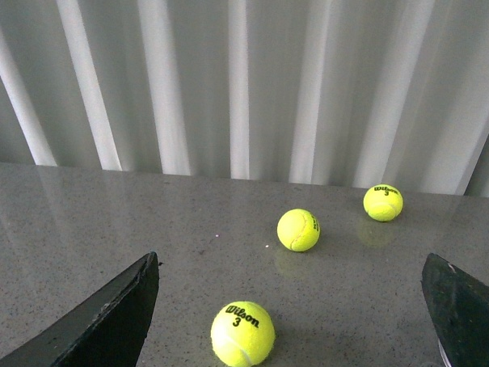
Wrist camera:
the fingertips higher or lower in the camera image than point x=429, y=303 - higher
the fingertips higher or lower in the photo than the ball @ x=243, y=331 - higher
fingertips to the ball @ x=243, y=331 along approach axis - 13.7 centimetres
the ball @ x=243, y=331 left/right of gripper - left
